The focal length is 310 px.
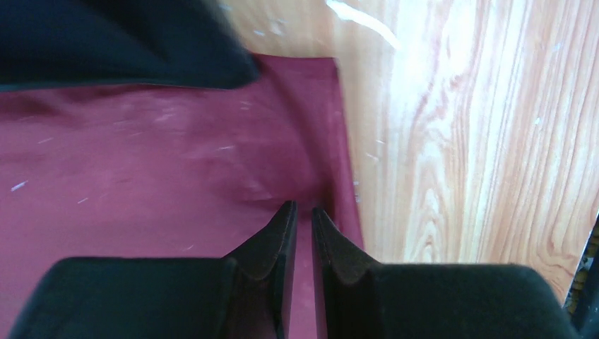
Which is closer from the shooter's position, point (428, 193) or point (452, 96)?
point (452, 96)

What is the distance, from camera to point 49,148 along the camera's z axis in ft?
0.478

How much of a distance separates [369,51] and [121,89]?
4.21 inches

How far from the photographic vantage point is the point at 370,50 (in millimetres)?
125

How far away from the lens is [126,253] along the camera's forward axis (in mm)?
174

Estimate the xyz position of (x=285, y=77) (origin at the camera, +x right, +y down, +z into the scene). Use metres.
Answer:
(-0.008, -0.040, 0.127)

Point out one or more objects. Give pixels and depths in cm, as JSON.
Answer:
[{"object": "paper", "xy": [141, 183], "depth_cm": 15.5}]

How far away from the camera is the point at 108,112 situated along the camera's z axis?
136 mm

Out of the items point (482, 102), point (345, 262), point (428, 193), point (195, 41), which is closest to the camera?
point (345, 262)

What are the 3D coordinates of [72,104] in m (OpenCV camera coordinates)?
(-0.103, -0.030, 0.134)

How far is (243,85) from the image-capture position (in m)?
0.130

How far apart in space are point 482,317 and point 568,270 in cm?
19.4

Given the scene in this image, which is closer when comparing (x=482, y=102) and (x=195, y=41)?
(x=195, y=41)

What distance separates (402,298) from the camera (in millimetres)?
32

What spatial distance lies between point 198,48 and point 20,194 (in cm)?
13.3

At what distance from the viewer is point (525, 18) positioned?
0.114 metres

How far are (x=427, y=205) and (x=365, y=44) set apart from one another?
8.6 cm

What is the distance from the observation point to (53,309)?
0.030 meters
